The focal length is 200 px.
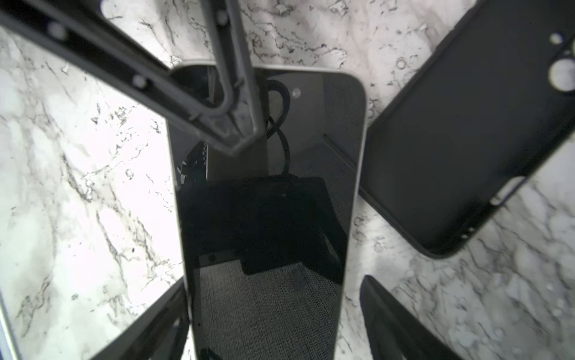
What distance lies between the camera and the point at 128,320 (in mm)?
125

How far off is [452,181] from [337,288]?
0.084 m

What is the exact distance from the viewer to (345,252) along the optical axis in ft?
0.364

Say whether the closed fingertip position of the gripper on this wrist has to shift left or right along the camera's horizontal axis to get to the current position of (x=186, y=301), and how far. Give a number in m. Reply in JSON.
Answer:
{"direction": "left", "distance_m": 0.040}

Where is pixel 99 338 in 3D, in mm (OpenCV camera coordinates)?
(-113, 97, 126)

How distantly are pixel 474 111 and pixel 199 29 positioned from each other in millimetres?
163

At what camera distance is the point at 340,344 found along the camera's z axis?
0.117 m

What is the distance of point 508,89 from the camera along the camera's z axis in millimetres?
109

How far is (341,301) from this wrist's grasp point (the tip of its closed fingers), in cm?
4.5

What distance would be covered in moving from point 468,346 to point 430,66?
14.7cm

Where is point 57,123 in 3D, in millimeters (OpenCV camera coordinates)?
(-140, -29, 127)

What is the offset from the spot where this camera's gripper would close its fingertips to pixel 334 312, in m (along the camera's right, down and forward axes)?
(0.033, 0.024, 0.020)

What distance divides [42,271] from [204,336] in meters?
0.116

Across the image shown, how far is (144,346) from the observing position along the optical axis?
0.061 metres

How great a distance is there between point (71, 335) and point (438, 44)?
0.904 ft

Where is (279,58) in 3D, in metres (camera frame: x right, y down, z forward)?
(0.000, -0.063, 0.118)

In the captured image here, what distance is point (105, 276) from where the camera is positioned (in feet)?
0.412

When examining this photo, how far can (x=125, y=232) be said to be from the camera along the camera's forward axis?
12.5 centimetres

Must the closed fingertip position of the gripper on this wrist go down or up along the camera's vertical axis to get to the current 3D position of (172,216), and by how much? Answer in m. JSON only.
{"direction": "up", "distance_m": 0.026}

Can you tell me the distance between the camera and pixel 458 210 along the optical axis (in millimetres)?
109

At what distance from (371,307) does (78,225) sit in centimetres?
17.3

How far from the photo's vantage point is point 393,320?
0.229ft
